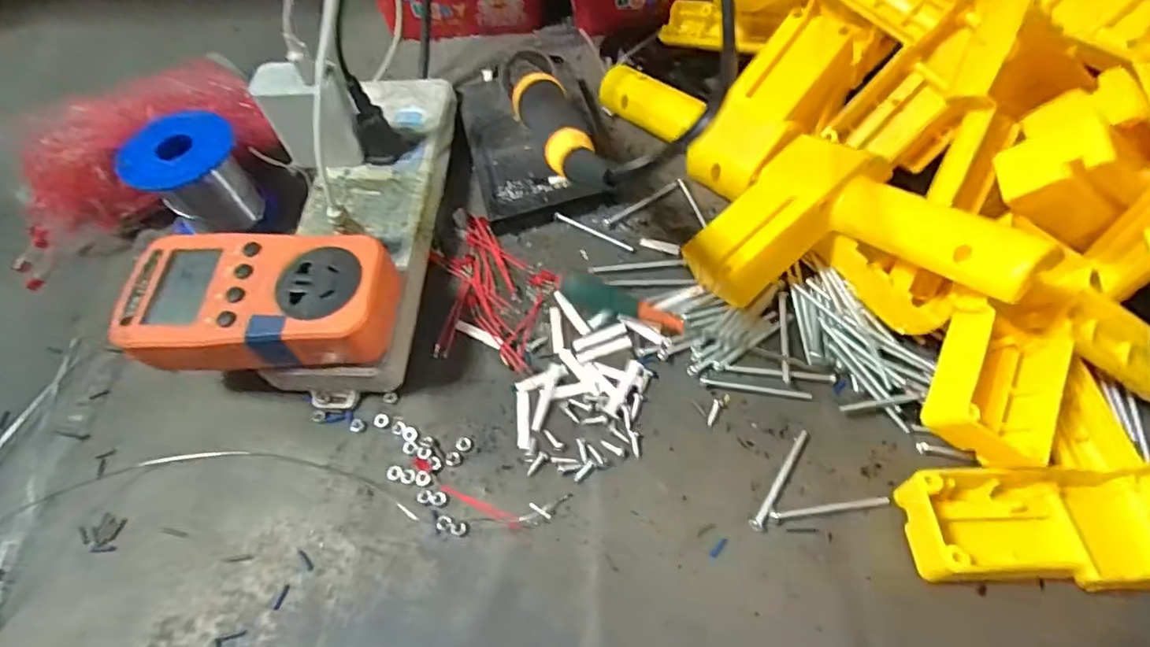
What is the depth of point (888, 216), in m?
0.275
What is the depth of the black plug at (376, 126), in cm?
35.2
